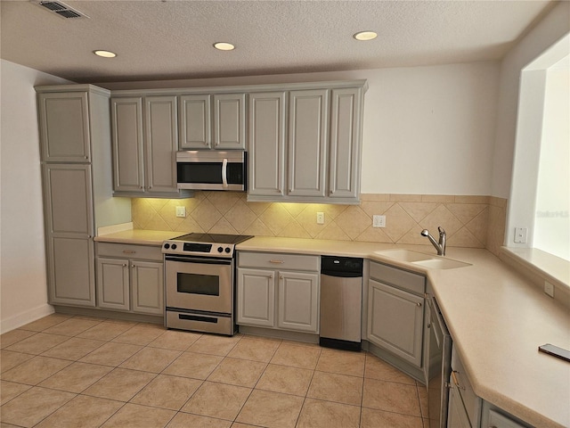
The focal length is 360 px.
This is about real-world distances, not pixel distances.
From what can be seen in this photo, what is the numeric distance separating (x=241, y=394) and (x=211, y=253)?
1281 mm

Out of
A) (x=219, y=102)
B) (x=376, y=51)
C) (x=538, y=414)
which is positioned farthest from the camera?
(x=219, y=102)

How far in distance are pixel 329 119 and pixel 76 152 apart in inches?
101

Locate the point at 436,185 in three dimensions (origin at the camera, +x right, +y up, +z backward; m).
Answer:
(1.44, 0.27, -3.39)

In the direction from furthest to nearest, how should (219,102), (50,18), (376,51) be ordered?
(219,102)
(376,51)
(50,18)

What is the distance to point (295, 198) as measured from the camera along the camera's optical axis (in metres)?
3.42

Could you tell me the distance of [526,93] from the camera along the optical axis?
2.63 m

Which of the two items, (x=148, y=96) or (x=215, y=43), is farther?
(x=148, y=96)

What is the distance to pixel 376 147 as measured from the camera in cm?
351

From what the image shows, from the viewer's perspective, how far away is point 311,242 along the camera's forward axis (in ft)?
11.5

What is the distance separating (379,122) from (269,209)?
1.41m

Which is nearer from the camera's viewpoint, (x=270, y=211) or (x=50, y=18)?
(x=50, y=18)

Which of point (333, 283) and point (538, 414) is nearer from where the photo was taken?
point (538, 414)

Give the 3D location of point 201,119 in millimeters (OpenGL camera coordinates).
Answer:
(-830, 936, -3561)

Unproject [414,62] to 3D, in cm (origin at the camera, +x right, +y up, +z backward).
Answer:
(117, 137, -323)

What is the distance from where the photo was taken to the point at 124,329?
3547 mm

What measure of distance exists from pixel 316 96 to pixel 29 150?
2903 millimetres

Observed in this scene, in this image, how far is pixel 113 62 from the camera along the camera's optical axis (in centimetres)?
332

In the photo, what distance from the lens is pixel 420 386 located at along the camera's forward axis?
262 cm

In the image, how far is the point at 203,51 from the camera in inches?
117

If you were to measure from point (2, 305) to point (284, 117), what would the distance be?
3.21 metres

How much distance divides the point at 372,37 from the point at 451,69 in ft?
3.51

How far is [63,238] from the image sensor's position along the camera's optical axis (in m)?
3.75
